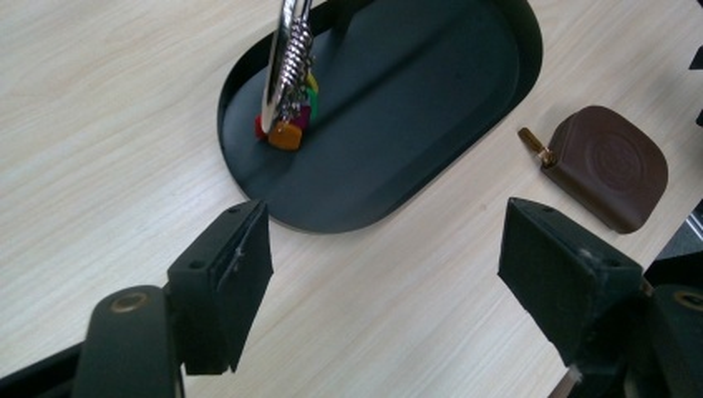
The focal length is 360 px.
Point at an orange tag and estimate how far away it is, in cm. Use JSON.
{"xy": [289, 140], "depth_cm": 25.7}
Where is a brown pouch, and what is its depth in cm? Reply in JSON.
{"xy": [604, 161], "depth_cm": 31.1}
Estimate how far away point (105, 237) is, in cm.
23.6
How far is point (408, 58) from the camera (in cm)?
30.8
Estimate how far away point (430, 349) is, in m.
0.275
